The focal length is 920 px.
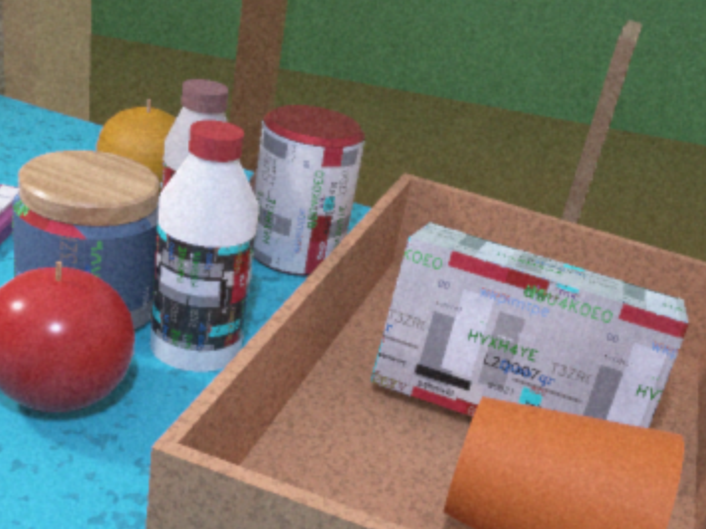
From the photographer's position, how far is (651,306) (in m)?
0.520

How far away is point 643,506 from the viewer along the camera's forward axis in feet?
1.324

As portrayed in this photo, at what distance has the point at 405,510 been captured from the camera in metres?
0.483

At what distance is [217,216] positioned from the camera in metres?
0.523

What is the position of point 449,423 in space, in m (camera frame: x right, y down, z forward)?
(0.059, 0.097, 0.559)

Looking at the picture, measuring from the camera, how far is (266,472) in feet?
1.613

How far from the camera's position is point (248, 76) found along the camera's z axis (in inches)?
86.83

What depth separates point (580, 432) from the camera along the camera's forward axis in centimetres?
43.1

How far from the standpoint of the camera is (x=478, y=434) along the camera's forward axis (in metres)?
0.434

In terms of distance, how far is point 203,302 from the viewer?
0.545 m
